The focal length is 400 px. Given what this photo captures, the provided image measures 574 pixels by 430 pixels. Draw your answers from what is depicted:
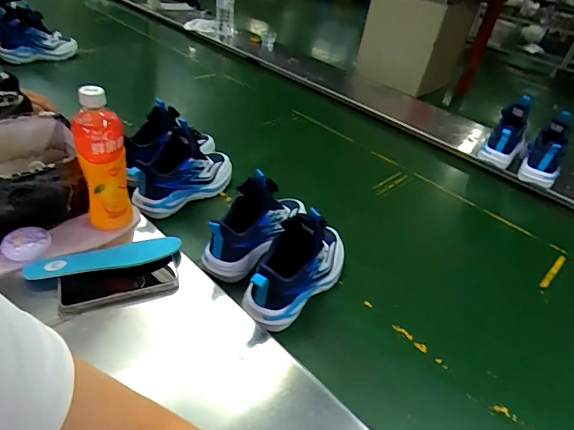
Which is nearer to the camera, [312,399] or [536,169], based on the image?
[312,399]

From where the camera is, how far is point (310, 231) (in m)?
0.579

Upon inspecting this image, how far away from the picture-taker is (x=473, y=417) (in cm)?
51.4

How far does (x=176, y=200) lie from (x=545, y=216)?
2.778ft

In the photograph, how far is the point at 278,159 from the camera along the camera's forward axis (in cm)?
98.1

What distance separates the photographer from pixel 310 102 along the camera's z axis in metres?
1.208

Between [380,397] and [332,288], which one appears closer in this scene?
[380,397]

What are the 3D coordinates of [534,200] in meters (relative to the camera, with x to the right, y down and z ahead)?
(0.594, -0.036, 0.969)

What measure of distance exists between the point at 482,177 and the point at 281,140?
1.698ft

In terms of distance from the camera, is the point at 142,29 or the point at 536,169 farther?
the point at 142,29

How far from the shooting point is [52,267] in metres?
0.539

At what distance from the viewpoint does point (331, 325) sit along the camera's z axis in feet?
1.944

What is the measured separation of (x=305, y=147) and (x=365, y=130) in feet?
1.080

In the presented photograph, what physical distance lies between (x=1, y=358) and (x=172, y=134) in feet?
1.883

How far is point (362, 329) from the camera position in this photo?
59.8 centimetres

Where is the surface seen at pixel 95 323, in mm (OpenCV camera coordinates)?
(-248, 141, 520)

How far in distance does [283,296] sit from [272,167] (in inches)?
20.24

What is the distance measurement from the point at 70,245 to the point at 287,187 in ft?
1.916

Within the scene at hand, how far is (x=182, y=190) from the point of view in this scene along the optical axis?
28.63 inches

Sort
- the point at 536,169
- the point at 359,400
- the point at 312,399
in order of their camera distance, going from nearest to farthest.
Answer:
the point at 312,399 → the point at 359,400 → the point at 536,169

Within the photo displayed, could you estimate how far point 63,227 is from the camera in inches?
24.11

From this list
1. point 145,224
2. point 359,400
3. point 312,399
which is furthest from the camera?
point 145,224

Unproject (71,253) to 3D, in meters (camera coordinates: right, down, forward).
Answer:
(-0.309, 0.055, 0.573)
